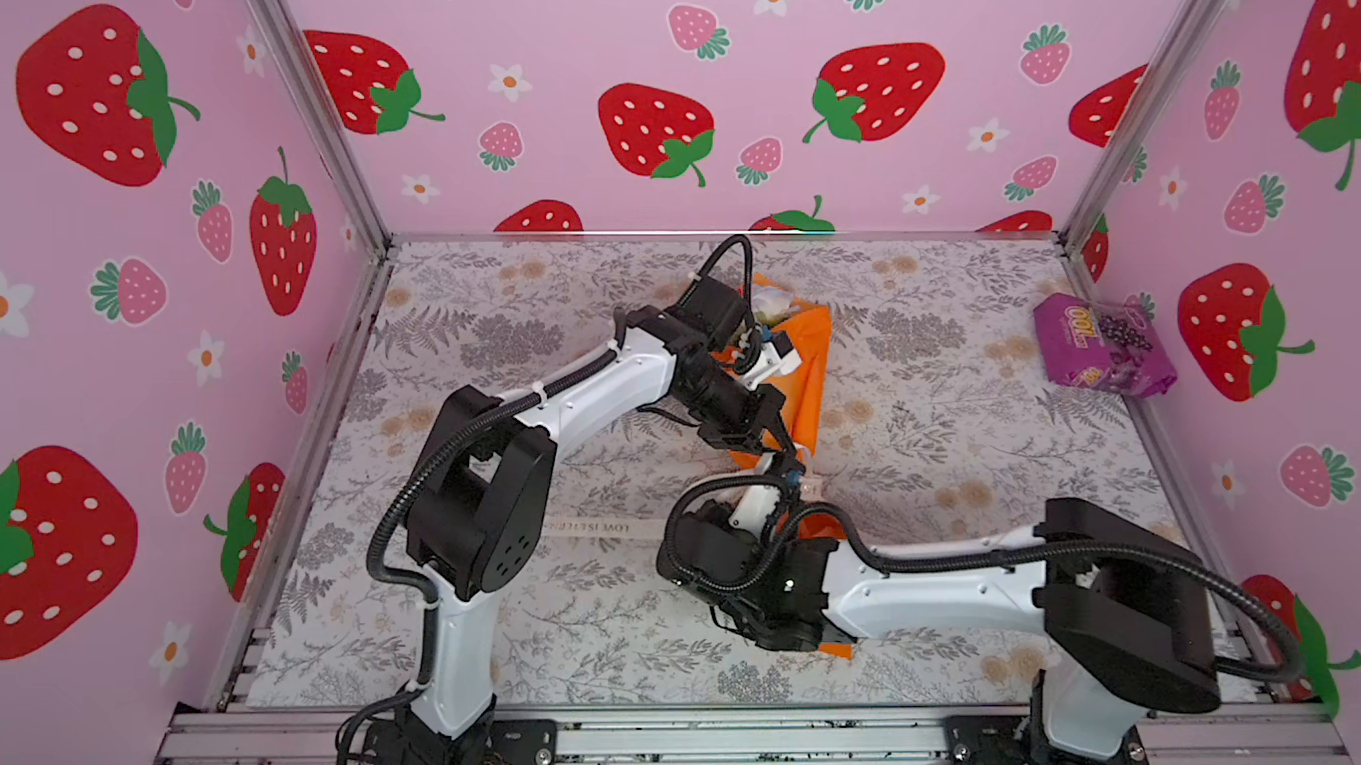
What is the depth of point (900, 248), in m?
1.233
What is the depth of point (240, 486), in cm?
90.2
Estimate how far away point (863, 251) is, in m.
1.224
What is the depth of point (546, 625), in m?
0.845
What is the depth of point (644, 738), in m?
0.777
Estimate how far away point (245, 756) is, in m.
0.769
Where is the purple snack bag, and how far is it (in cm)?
(1101, 346), 102.1 cm
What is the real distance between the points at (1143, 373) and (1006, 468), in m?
0.251
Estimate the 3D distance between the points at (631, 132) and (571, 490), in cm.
54.0
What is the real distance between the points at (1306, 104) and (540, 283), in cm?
101.2
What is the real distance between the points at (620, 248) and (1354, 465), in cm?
96.7
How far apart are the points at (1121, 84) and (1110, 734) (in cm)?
85.8
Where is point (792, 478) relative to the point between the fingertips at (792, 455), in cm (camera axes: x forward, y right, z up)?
-10.4, -1.5, -0.2
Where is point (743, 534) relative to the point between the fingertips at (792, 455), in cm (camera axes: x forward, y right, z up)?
-11.5, -6.6, -5.6
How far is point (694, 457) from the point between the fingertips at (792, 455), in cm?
17.6
